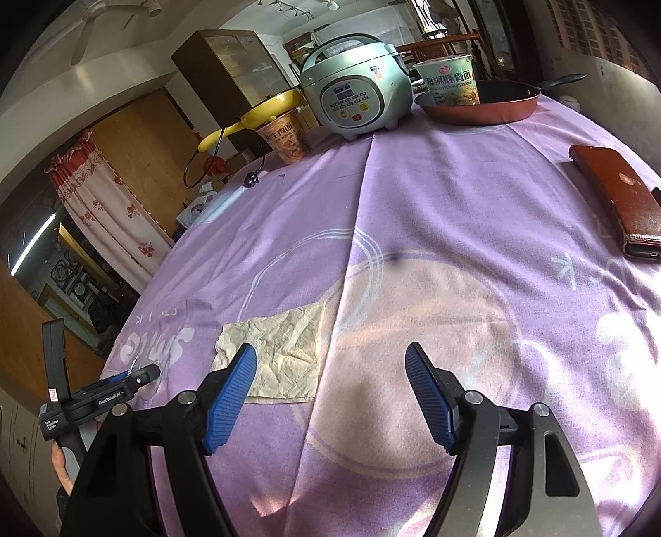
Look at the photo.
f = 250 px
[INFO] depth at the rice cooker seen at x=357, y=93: 35.4 cm
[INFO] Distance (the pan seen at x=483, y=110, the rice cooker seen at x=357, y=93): 21.5 cm
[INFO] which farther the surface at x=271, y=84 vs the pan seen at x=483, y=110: the surface at x=271, y=84
